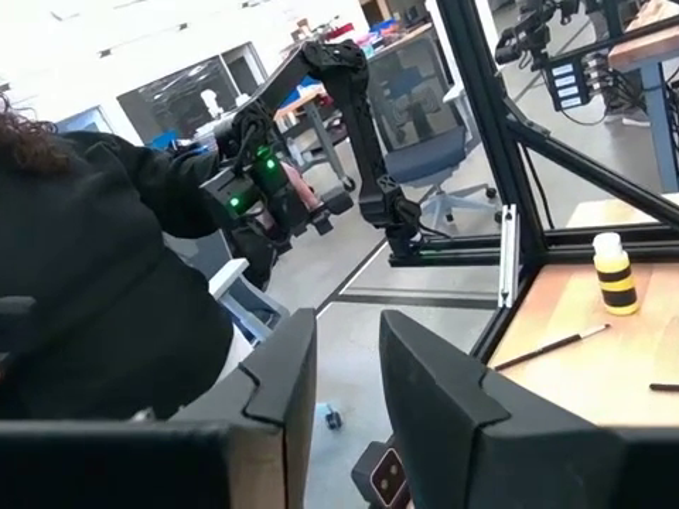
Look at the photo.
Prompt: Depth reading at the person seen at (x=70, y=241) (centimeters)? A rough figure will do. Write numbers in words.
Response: fifty-two centimetres

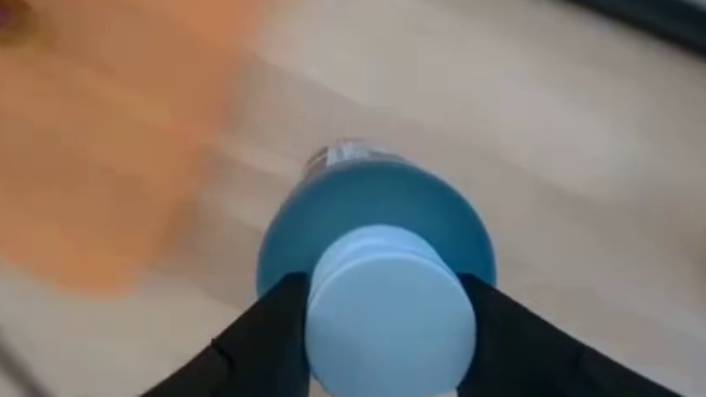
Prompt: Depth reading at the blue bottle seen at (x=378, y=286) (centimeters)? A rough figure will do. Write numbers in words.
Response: nine centimetres

